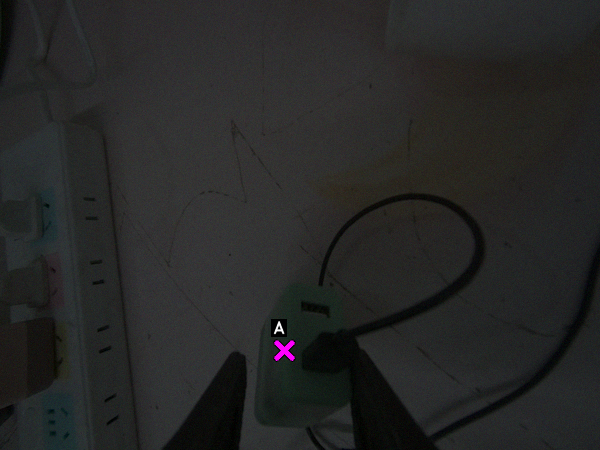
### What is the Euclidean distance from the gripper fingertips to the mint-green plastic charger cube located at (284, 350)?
~2 cm

